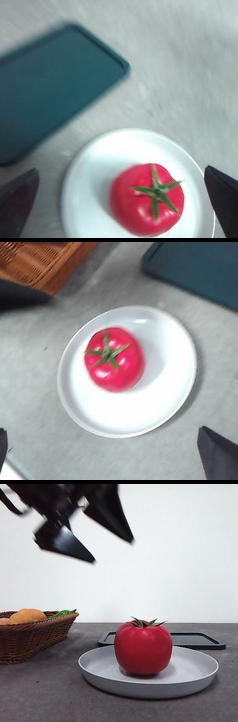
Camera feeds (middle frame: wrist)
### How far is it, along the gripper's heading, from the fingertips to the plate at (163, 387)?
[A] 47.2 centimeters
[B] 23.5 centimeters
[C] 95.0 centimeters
[B] 23.5 centimeters

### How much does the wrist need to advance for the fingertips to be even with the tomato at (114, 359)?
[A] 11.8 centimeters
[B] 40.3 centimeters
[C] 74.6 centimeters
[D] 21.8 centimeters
[D] 21.8 centimeters

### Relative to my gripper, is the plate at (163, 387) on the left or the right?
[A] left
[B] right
[B] right

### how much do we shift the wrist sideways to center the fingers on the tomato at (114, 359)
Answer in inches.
right 0.5 inches

